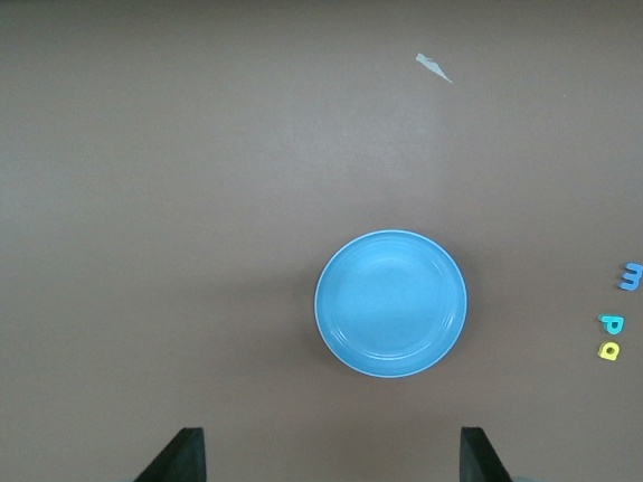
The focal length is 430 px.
**How far in front of the tool tip does the blue plate at x=391, y=295 sit along the gripper's axis, ignoring sideways offset?**
415 millimeters.

**teleop check: sideways distance from claw to the blue plate at x=391, y=295?**
Right 50 millimeters.

